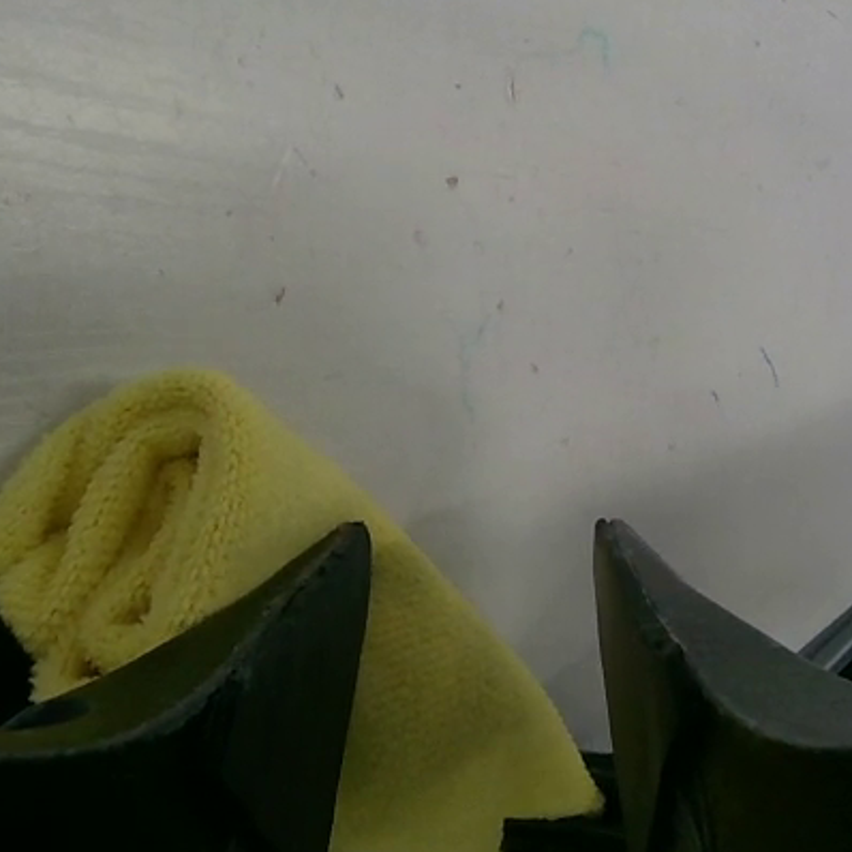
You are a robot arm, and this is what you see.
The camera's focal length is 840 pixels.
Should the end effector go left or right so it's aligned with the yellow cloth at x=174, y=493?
left
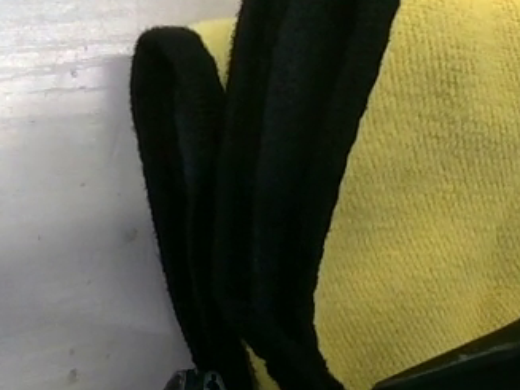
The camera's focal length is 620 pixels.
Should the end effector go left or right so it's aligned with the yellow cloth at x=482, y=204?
right
